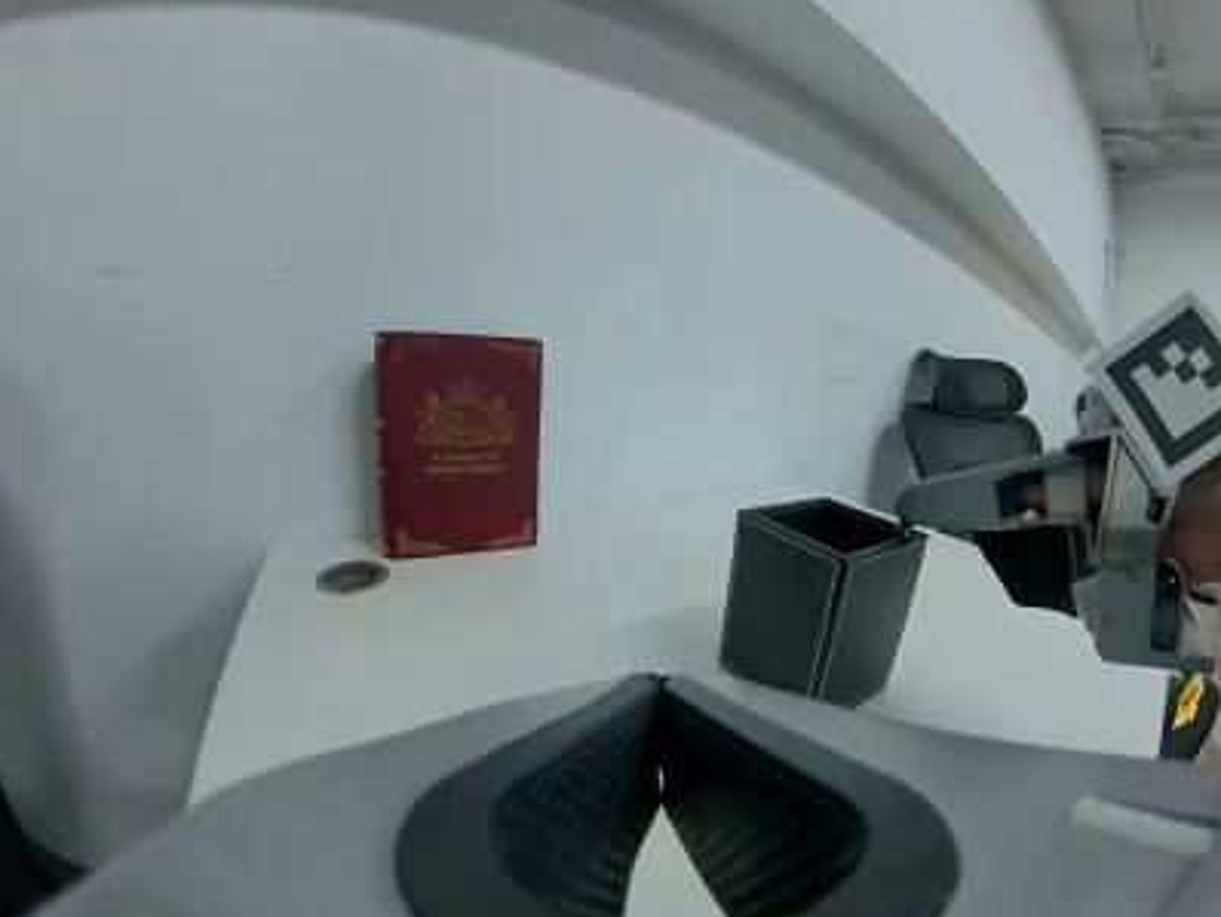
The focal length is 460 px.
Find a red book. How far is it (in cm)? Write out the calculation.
Pixel: (458, 403)
Endpoints: (378, 444), (538, 444)
Apparent span = 538 - 378 = 160 px
Physical span ≈ 15.6 cm
Distance = focal length × physical span / apparent span = 460 × 15.6 / 160 = 44.9 cm
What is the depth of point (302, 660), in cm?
25.6
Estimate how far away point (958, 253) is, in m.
1.139
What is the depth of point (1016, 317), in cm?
155.5
